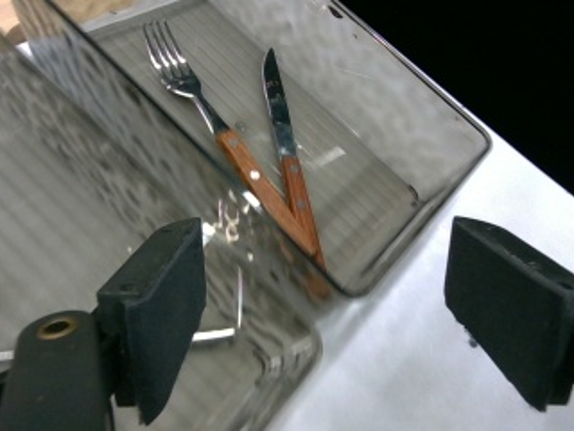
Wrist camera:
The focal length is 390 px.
**Question:** what's the real distance the silver utensil at (216, 334) to the knife at (278, 115)
Give it in inches.
**Answer:** The 3D distance between the silver utensil at (216, 334) and the knife at (278, 115) comes to 6.3in.

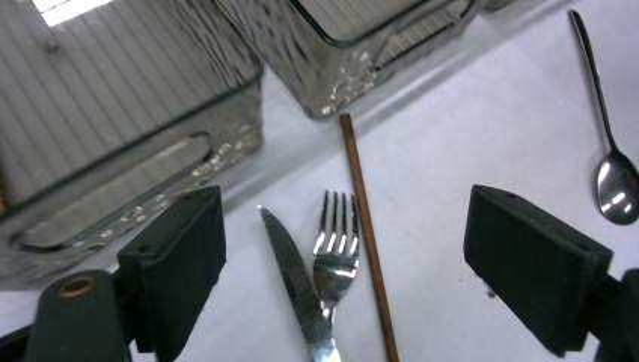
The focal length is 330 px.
**Question:** what's the real distance point (472, 169) to point (237, 142)
Give it in inches.
**Answer:** The 3D distance between point (472, 169) and point (237, 142) comes to 6.2in.

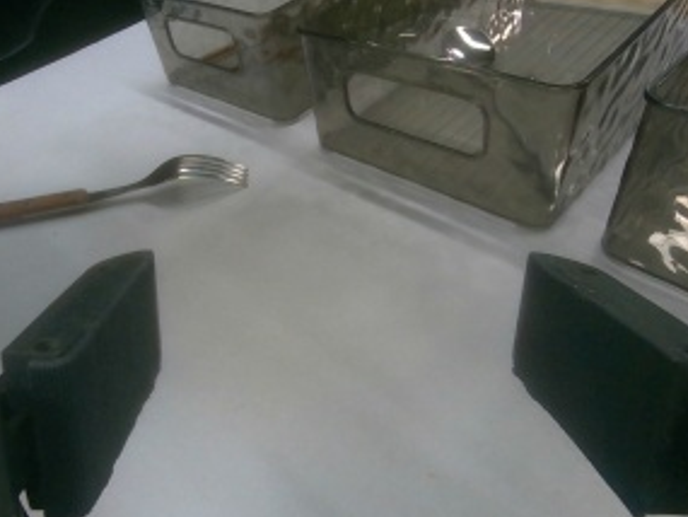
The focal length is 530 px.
**Question:** what's the real distance the wood-handled fork at (95, 196) to point (616, 324)
Give it in inches.
**Answer:** The 3D distance between the wood-handled fork at (95, 196) and point (616, 324) comes to 12.3in.

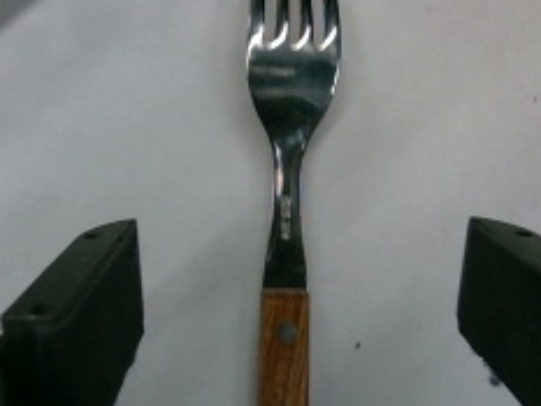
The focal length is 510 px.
**Question:** what's the real distance the fork at (289, 226) to point (251, 265)
Give it in inches.
**Answer:** The 3D distance between the fork at (289, 226) and point (251, 265) comes to 0.6in.

